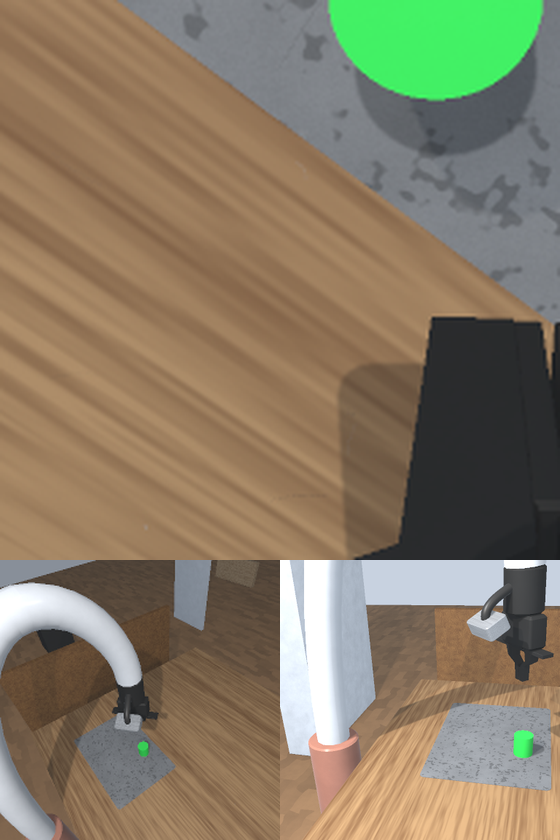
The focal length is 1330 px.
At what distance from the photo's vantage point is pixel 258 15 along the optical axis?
0.233 metres

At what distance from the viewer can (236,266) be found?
0.859 feet

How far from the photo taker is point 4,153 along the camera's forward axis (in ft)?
0.834

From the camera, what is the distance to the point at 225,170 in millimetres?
251
